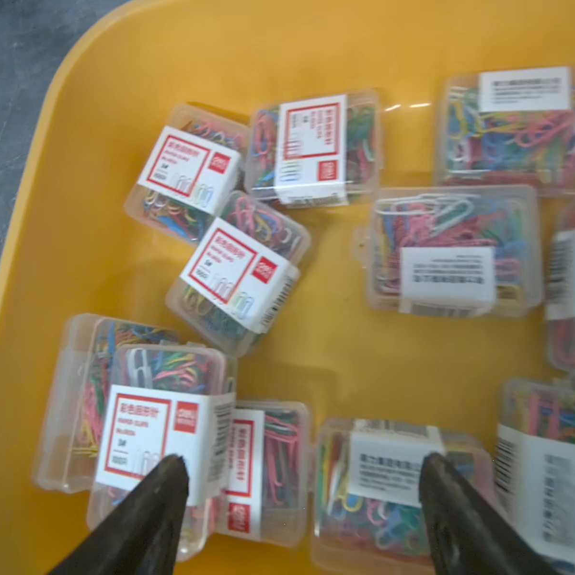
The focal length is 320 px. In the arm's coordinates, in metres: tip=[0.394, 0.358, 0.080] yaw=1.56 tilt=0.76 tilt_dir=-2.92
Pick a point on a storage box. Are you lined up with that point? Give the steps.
Storage box: at (2, 348)
Spot straight below the gripper: (326, 444)
Error right in the picture ≈ -0.127 m
Error up in the picture ≈ 0.035 m
Picture right, in the arm's axes = (cos(yaw), sin(yaw)) = (cos(1.56), sin(1.56)) = (0.011, 1.000)
Picture up, in the arm's axes = (-sin(yaw), cos(yaw)) = (-1.000, 0.011)
Move = error right × picture right + error up × picture up = -0.127 × (0.011, 1.000) + 0.035 × (-1.000, 0.011) = (-0.036, -0.127) m
Goal = tip + move = (0.394, 0.358) + (-0.036, -0.127) = (0.358, 0.231) m
Distance to move = √((-0.036)² + (-0.127)²) = 0.132 m
Lined up (within 0.02 m)? 0.132 ≥ 0.02, so no
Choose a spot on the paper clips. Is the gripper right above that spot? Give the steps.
Paper clips: at (265, 464)
Spot straight below the gripper: (326, 444)
Error right in the picture ≈ -0.026 m
Error up in the picture ≈ -0.008 m
Picture right, in the arm's axes = (cos(yaw), sin(yaw)) = (cos(1.56), sin(1.56)) = (0.011, 1.000)
Picture up, in the arm's axes = (-sin(yaw), cos(yaw)) = (-1.000, 0.011)
Move = error right × picture right + error up × picture up = -0.026 × (0.011, 1.000) + (-0.008) × (-1.000, 0.011) = (0.008, -0.026) m
Goal = tip + move = (0.394, 0.358) + (0.008, -0.026) = (0.402, 0.332) m
Distance to move = √(0.008² + (-0.026)²) = 0.027 m
Lined up (within 0.02 m)? 0.027 ≥ 0.02, so no
